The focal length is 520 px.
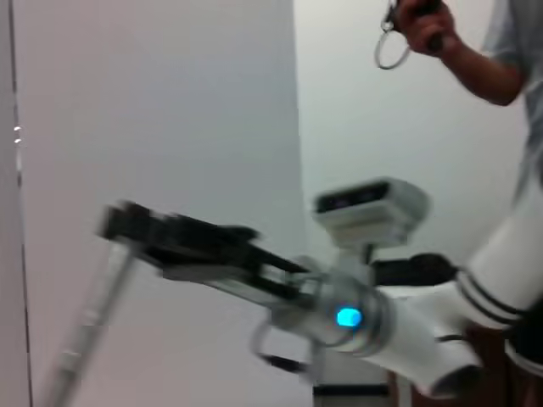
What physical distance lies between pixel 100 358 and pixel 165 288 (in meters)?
0.135

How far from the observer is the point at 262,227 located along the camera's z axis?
0.702 m

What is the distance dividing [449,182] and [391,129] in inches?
14.81

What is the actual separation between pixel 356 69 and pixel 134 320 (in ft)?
6.688

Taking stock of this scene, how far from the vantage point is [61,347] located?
0.730 m

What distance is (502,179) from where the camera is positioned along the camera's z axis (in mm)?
2454

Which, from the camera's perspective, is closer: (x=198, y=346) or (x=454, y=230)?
(x=198, y=346)

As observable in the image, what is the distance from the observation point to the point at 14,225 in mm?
716

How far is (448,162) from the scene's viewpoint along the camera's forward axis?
248.1cm

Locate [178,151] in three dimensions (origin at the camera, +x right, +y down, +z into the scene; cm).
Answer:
(-12.0, -7.5, 70.9)

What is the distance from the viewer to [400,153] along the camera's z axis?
2497mm

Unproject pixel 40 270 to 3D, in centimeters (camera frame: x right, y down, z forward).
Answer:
(-31.5, 9.0, 73.0)

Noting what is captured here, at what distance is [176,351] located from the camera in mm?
717

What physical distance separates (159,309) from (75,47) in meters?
0.383

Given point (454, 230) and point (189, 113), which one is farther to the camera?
point (454, 230)

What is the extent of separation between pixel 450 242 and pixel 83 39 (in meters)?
2.165

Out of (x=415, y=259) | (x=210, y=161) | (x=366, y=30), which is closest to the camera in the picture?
(x=210, y=161)

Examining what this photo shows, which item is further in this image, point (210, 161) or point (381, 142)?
point (381, 142)

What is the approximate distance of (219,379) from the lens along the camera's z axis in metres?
0.714

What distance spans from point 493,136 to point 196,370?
2149 mm

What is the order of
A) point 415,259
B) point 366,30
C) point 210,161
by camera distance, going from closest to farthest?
1. point 210,161
2. point 415,259
3. point 366,30

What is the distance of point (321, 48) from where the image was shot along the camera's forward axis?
249.7cm

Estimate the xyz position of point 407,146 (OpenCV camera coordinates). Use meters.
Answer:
(0.681, -0.287, 2.492)
